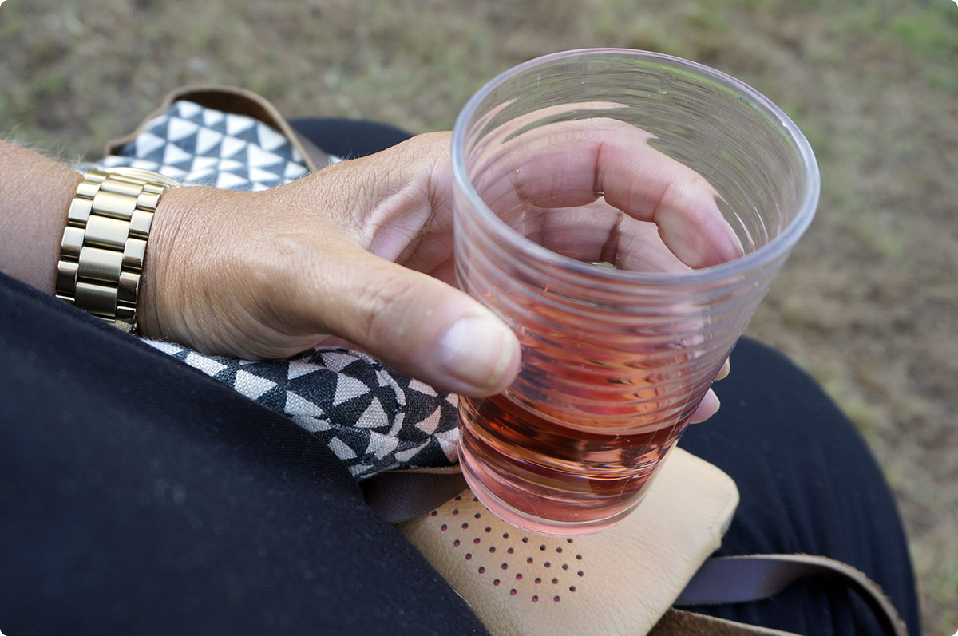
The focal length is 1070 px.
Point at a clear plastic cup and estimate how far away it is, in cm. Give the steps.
Pixel: (609, 268)
Opposite edges: (540, 532), (667, 57)
Span in pixels = sqrt((667 - 540)^2 + (532 - 57)^2) = 492 px
Actual span: about 12.2 cm
Distance from the camera = focal length * actual span / span in pixels = 1070 * 12.2 / 492 = 26.5 cm
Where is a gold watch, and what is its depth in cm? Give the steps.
Pixel: (108, 240)
Opposite edges: (93, 314), (125, 167)
Span in pixels = sqrt((125 - 93)^2 + (314 - 167)^2) = 150 px
Actual span: about 4.3 cm
Distance from the camera = focal length * actual span / span in pixels = 1070 * 4.3 / 150 = 30.7 cm
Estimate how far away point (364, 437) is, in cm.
28.9
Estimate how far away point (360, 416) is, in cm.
28.8
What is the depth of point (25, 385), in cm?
24.5
